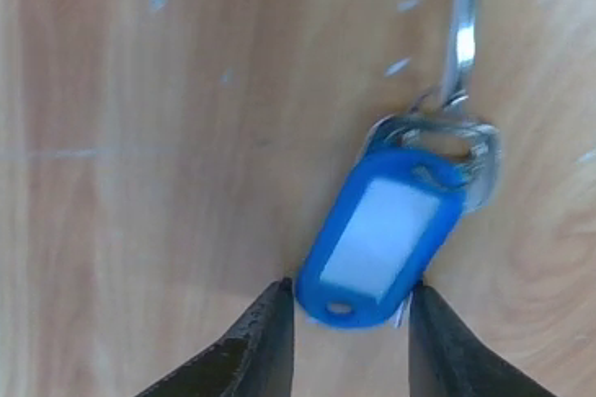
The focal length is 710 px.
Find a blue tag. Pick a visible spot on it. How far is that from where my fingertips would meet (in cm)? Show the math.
Where the fingertips would meet: pixel (350, 295), depth ≈ 14.9 cm
Blue tag: pixel (399, 205), depth ≈ 12.6 cm
Ahead = object depth - fingertip depth = 12.6 - 14.9 = -2.3 cm
Right of the fingertips ≈ 0.9 cm
Down from the fingertips ≈ -1.9 cm
Straight-line distance = √(ahead² + right² + down²) = √((-2.3)² + 0.9² + (-1.9)²) = 3.1 cm
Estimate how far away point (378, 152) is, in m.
0.124
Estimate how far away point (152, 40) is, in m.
0.118
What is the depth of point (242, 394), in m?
0.087
